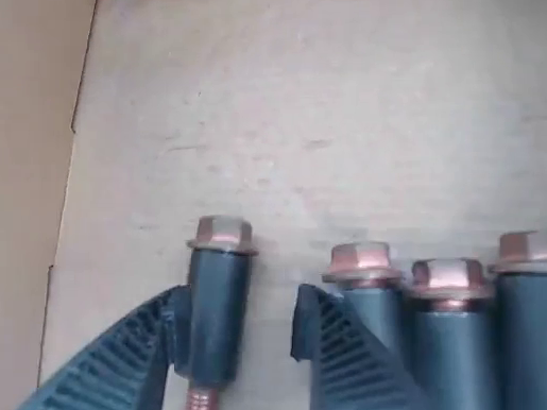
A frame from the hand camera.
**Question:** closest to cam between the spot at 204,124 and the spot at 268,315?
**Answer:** the spot at 268,315

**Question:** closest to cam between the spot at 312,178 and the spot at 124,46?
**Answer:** the spot at 312,178

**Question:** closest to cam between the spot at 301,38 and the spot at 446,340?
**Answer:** the spot at 446,340

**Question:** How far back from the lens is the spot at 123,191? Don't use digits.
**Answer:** nineteen centimetres

